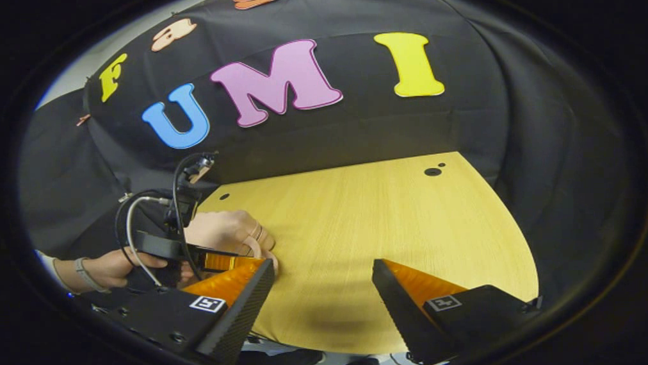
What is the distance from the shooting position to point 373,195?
55.7 cm

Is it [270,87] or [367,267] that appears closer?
[367,267]

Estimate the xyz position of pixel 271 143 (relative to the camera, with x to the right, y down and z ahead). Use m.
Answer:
(-0.194, -0.168, 0.691)

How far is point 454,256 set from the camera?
29.6 cm

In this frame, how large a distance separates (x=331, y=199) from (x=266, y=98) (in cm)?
43.1

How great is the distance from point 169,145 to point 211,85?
1.210ft

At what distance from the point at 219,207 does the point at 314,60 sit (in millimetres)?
753

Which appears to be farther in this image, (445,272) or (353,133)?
(353,133)

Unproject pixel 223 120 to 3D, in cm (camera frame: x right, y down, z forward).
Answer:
(-37.1, -27.0, 61.4)

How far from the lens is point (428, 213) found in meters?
0.432

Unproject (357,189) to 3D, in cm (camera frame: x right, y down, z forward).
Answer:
(10.6, 2.4, 60.6)

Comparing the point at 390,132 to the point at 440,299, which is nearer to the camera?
the point at 440,299

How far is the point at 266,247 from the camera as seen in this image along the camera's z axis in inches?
17.44

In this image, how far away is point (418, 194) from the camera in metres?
0.504

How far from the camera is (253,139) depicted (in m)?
0.679

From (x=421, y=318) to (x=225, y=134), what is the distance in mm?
792

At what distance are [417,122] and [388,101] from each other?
132mm

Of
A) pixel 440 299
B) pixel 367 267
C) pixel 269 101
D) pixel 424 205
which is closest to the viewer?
pixel 440 299

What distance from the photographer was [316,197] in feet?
2.064

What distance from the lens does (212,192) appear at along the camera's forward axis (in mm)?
856

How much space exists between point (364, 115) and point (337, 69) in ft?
0.647

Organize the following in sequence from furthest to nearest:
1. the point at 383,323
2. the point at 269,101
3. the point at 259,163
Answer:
the point at 259,163, the point at 269,101, the point at 383,323

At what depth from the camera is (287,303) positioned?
1.017 ft
